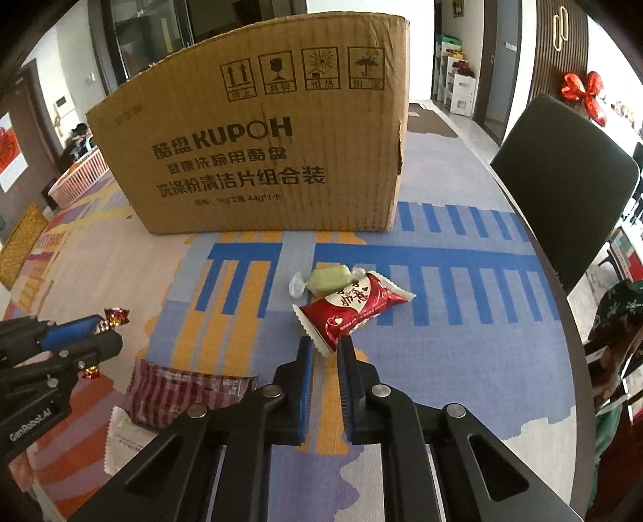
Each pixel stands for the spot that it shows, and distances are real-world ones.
Query: how far is it the spot at [442, 325] to the spot at [179, 156]
Result: Approximately 0.200 m.
Query: How far away does the spot at [323, 142] sit from the point where this was shot?
Result: Approximately 0.122 m.
Query: Could you work out the distance between the spot at [323, 447] and the spot at [441, 209]?
Result: Approximately 0.199 m.
Query: How long would a straight line from the spot at [154, 214] to the spot at [333, 160] be?
Result: Approximately 0.165 m.
